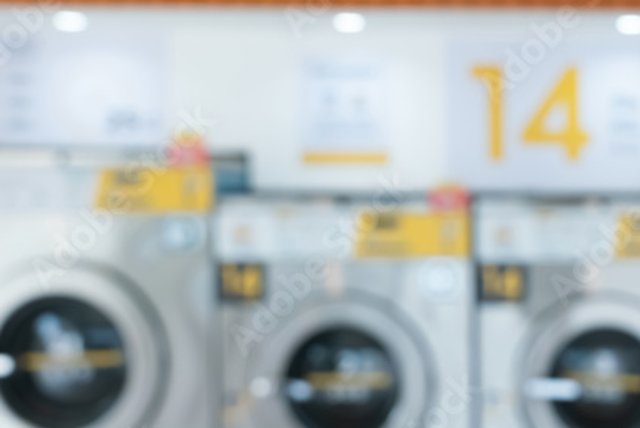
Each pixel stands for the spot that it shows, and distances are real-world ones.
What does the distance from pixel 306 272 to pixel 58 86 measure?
148 cm

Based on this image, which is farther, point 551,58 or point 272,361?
point 551,58

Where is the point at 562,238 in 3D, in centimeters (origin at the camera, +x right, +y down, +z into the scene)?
(77, 8, 413)

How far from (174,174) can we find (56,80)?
1084 mm

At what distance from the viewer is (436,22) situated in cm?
496

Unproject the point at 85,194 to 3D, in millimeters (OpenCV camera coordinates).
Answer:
(-742, -60, 4285)

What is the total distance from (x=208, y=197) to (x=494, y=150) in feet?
4.12

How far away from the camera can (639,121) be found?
494 cm

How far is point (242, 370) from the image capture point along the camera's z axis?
420cm

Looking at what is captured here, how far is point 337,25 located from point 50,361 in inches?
63.5

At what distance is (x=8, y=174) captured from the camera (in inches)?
170

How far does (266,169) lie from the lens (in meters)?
5.09

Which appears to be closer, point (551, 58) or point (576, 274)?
point (576, 274)

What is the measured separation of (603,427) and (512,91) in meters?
1.44

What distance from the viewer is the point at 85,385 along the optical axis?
4.28 metres

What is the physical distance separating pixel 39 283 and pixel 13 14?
1.14 metres

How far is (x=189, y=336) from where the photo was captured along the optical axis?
4.24 meters

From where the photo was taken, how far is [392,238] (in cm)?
418

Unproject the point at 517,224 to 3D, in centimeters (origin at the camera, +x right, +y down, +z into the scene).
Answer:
(63, 3, 414)

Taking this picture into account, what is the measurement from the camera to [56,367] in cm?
430
